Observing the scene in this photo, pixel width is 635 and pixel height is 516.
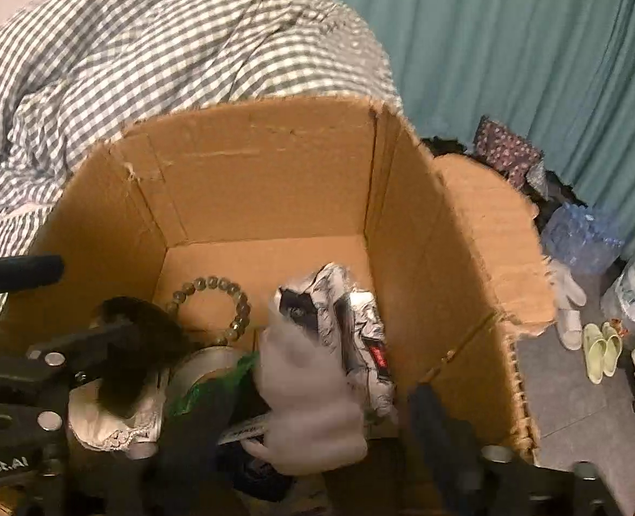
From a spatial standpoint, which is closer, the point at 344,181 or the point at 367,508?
the point at 367,508

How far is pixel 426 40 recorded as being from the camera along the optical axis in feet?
3.832

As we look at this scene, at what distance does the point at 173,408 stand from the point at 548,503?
0.663 ft

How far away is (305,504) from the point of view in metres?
0.159

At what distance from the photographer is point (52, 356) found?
82mm

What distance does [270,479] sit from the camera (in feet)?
0.515

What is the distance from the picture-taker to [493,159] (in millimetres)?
1476

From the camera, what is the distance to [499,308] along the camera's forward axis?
110 mm

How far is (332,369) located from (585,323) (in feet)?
4.499

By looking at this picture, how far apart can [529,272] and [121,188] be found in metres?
0.298

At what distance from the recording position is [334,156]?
0.271m

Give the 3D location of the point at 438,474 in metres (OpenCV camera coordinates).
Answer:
(0.034, 0.059, 0.075)

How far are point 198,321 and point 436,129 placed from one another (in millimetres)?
1648

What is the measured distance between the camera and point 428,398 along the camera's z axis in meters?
0.095

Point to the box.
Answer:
[266,114]

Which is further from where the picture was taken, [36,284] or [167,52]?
[167,52]

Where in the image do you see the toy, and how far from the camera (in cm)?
(310,406), 16.9 cm

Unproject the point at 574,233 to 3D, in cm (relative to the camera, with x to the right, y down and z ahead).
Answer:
(107.6, -13.8, 110.3)

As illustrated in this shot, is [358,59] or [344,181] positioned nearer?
[344,181]
